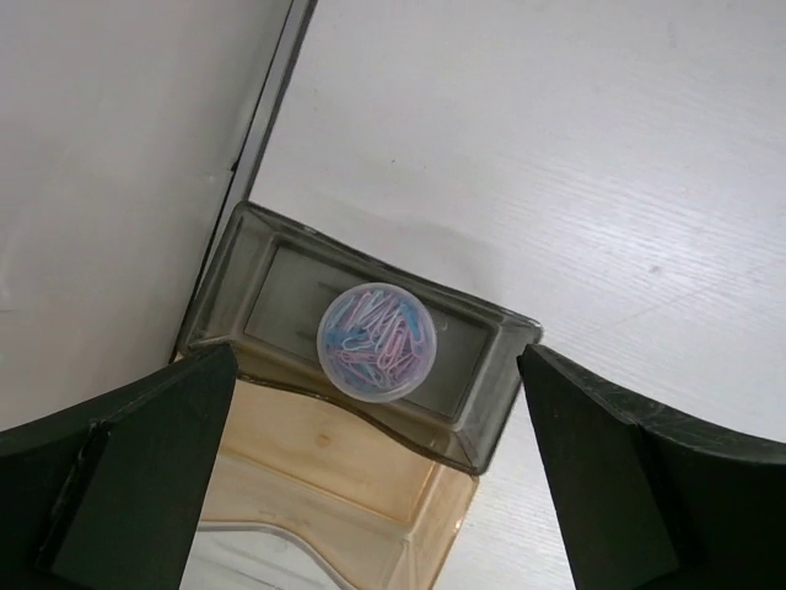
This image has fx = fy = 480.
Query: Would a ruler show the grey container seen at column 276, row 273 as wider than 5 cm? True or false?
Result: true
Query: Depth reading at the grey container seen at column 276, row 273? I need it in cm. A rough figure will do. Digits only.
Result: 29
